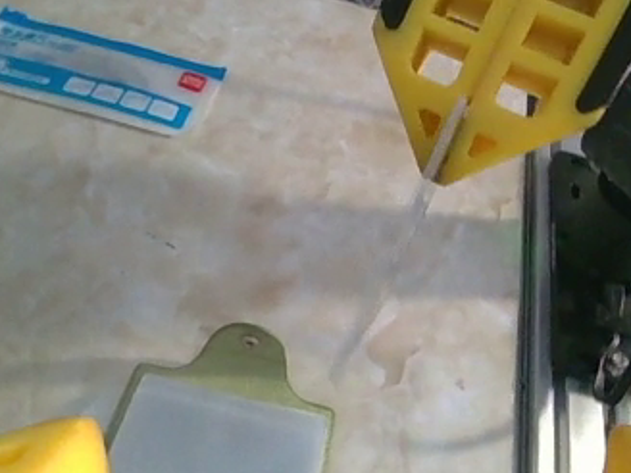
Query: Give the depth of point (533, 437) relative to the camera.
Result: That's 414 millimeters.
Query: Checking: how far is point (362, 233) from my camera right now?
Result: It's 491 millimeters away.
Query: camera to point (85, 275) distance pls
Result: Somewhere near 433 millimeters.
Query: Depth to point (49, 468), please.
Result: 81 millimeters or so.
